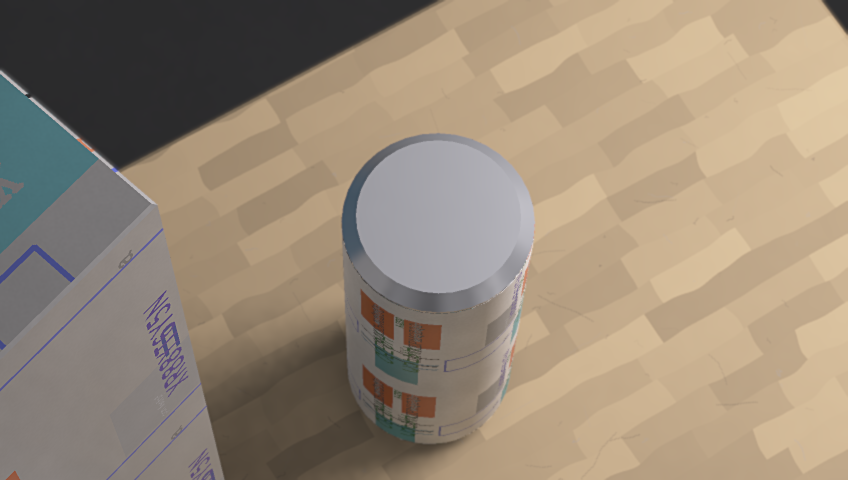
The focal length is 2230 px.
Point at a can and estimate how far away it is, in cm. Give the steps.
Pixel: (434, 284)
Edge pixels: (344, 288), (524, 288)
Size in pixels = 524 − 344 = 180 px
Real size ≈ 5.1 cm
Depth = focal length × real size ÷ size in pixels = 2230 × 5.1 ÷ 180 = 63.2 cm
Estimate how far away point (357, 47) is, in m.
0.774
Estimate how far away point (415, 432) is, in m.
0.707
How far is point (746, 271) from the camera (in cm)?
74.6
